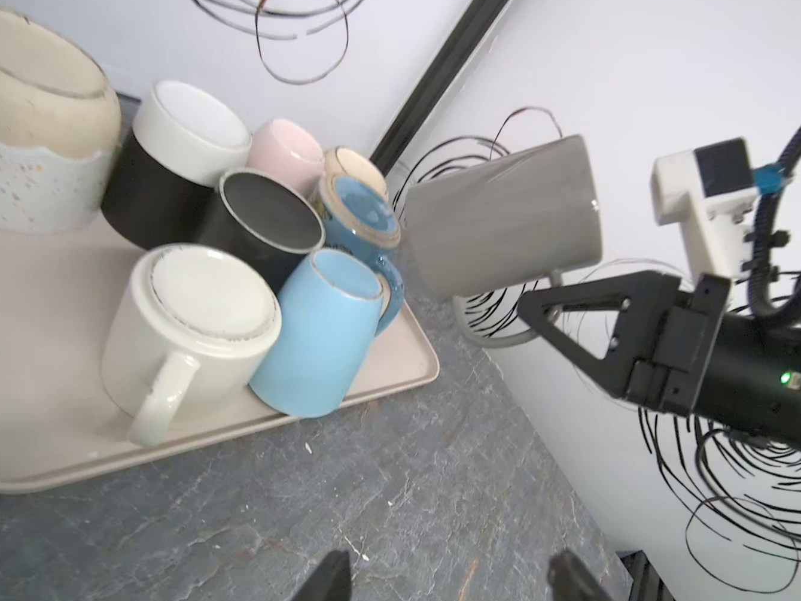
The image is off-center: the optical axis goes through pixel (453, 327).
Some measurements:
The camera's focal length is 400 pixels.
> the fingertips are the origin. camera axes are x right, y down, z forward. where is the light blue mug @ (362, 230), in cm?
-7.5, -13.5, 24.5
